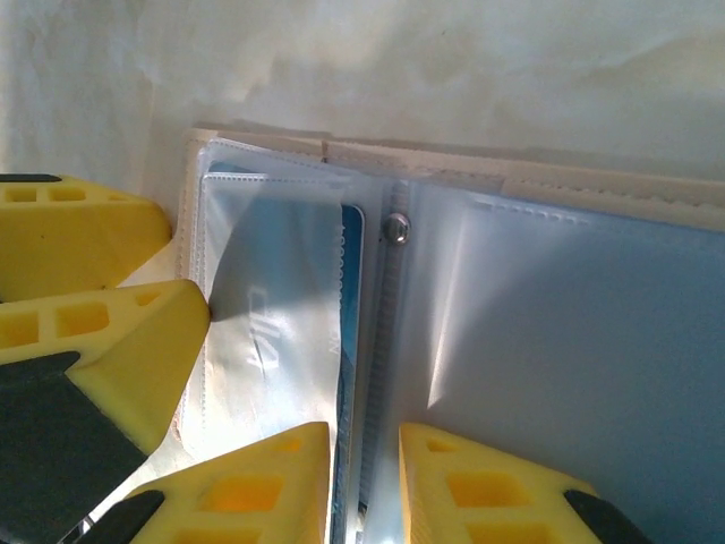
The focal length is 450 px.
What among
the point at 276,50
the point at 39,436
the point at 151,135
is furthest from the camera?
the point at 151,135

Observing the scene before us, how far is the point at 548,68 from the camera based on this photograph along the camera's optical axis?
7.1cm

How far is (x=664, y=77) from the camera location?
0.062 metres

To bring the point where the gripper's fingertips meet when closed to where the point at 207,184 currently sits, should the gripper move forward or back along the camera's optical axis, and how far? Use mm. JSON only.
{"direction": "forward", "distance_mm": 29}

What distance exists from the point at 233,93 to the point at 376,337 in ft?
0.258

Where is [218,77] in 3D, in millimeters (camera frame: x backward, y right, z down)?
(-124, -41, -56)

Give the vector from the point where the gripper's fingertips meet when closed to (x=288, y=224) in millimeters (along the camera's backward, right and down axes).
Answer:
(-9, -18, -47)

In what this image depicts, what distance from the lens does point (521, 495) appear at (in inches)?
2.61

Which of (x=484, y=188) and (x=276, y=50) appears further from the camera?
(x=276, y=50)

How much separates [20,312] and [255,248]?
0.167 ft

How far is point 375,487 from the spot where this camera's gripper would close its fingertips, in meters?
0.012

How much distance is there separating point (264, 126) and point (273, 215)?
0.027m

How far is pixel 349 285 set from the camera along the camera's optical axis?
9.4 centimetres

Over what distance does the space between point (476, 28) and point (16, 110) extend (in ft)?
0.856

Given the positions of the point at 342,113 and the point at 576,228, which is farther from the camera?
the point at 342,113

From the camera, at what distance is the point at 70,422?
0.289 ft

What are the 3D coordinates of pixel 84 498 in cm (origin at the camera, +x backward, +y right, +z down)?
(-10.0, -6.3, 5.0)

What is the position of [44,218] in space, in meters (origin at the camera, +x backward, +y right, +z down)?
(-0.132, -0.095, -0.018)

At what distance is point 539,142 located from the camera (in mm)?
74

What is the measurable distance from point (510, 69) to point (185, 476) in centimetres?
8.4

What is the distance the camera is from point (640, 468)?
0.230ft

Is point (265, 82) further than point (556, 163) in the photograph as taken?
Yes

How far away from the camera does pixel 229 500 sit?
0.071m

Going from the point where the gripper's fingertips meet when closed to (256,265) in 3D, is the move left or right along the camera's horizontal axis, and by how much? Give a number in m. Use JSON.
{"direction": "left", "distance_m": 0.027}

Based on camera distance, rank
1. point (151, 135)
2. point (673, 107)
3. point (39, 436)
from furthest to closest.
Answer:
point (151, 135)
point (39, 436)
point (673, 107)

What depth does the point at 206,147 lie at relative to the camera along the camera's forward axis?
5.11 inches
